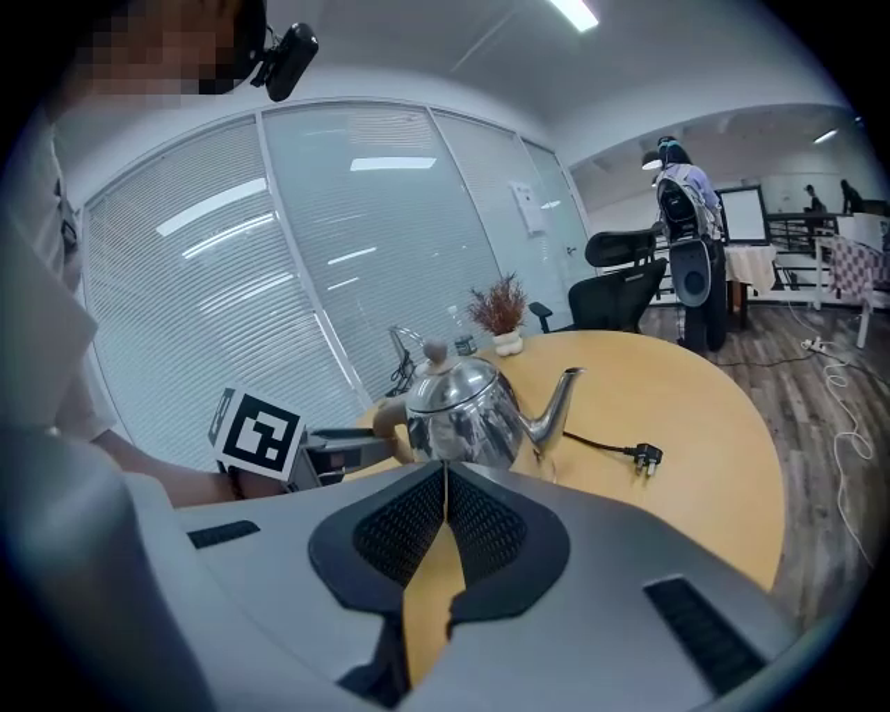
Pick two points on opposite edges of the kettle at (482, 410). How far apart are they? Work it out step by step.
Physical span ≈ 14.9 cm
Endpoints: (405, 393), (563, 428)
Span in pixels = sqrt((563 - 405)^2 + (428 - 393)^2) = 162 px
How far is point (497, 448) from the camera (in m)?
0.162
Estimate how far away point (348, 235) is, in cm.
79.8
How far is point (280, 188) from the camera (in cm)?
61.1
